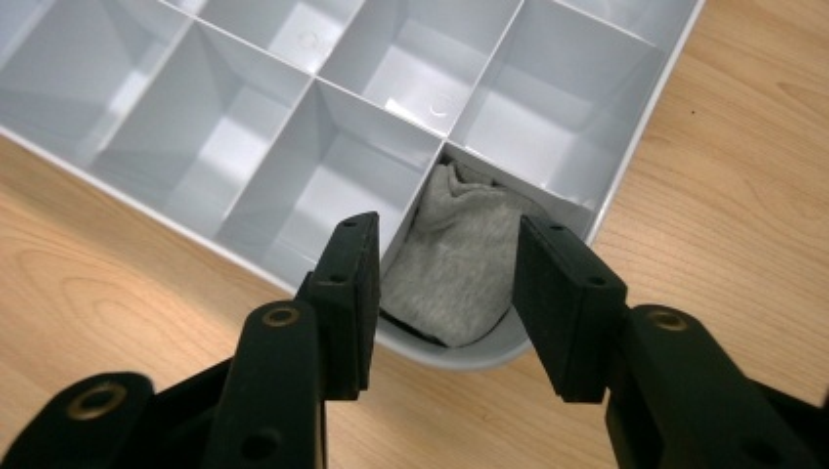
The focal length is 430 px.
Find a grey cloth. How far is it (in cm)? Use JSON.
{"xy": [446, 280], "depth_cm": 18.9}
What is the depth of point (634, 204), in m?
0.22
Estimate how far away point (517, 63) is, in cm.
22.3
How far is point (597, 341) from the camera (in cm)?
7.4
